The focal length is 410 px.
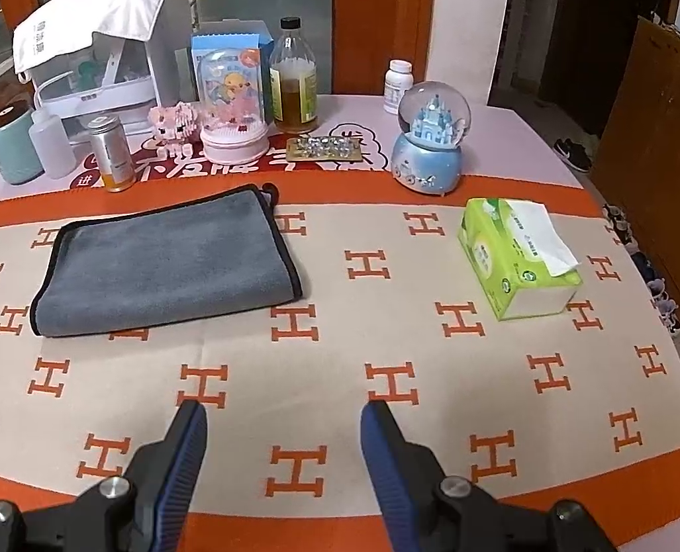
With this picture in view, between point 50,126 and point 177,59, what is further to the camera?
point 177,59

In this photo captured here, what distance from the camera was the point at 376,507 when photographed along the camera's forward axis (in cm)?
28.8

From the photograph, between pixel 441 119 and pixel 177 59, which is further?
pixel 177 59

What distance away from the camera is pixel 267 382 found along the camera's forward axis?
357mm

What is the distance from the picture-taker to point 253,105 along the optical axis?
1.884 ft

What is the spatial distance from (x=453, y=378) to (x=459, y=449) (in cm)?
7.1

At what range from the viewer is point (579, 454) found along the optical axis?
32.0cm

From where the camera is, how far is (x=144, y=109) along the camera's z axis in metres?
0.62

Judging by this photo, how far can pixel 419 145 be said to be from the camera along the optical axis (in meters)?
0.51

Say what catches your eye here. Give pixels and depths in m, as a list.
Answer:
- green tissue box (520,259): 0.400 m
- tin (112,153): 0.496 m
- pill blister pack (324,150): 0.612 m
- teal jar (12,143): 0.505 m
- bottle (294,77): 0.582 m
- pink dome toy (232,113): 0.562 m

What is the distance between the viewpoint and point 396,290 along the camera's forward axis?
442 mm

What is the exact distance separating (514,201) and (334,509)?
0.39 m

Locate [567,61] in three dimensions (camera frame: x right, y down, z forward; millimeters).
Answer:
(1850, -1690, 2507)

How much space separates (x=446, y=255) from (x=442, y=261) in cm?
1.5

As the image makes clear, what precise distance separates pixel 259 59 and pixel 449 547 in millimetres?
672

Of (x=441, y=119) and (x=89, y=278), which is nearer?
(x=89, y=278)

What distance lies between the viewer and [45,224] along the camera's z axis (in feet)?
1.60

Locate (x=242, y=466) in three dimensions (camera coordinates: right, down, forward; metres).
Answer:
(-0.078, 0.158, 0.303)
